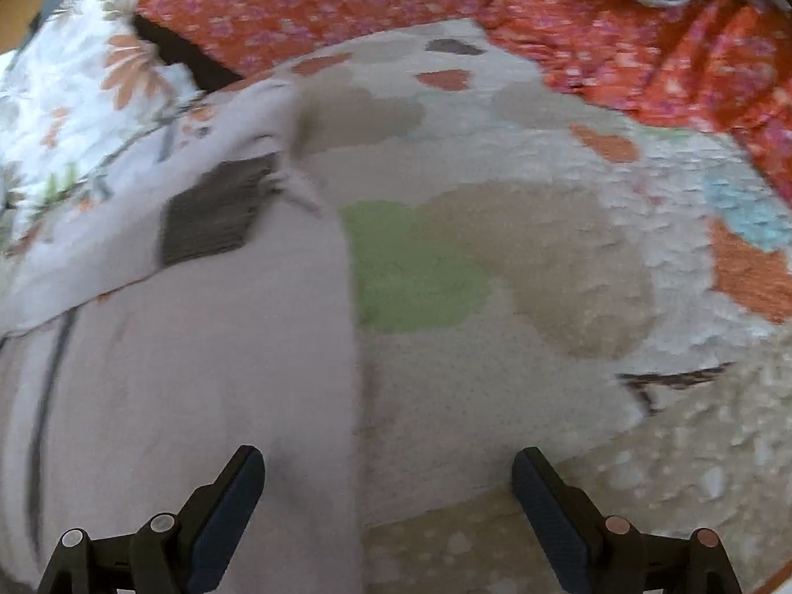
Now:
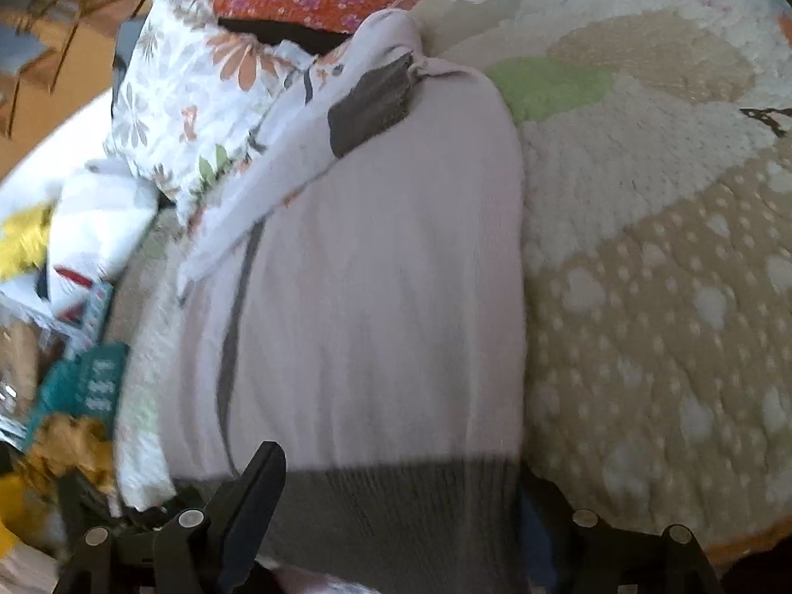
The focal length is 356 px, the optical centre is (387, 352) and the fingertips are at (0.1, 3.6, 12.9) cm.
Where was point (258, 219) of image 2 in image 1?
[71, 306]
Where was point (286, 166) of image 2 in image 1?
[110, 252]
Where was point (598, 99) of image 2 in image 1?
[456, 320]
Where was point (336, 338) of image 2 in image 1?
[132, 522]
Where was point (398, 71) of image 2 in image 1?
[250, 180]
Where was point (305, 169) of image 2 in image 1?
[126, 267]
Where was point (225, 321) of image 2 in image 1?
[31, 423]
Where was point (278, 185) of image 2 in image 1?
[97, 273]
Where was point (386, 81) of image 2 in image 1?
[233, 189]
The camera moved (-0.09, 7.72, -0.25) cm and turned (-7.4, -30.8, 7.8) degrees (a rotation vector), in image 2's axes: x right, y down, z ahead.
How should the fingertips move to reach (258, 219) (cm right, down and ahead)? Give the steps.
In image 1: (71, 306)
Lens distortion: too large to triangulate
Estimated depth: about 29.3 cm
Right of the camera: about -11.7 cm
Down from the camera: about -12.1 cm
From the fingertips = (right, down, depth) - fingertips = (-11.7, -12.1, 29.3) - (0.1, 3.6, 12.9) = (-11.8, -15.7, 16.4) cm
Between the fingers? no
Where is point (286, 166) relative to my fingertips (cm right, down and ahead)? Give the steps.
In image 1: (110, 252)
Lens distortion: too large to triangulate
Estimated depth: about 26.1 cm
Right of the camera: about -8.4 cm
Down from the camera: about -15.6 cm
From the fingertips = (right, down, depth) - fingertips = (-8.4, -15.6, 26.1) - (0.1, 3.6, 12.9) = (-8.5, -19.2, 13.2) cm
Between the fingers? no
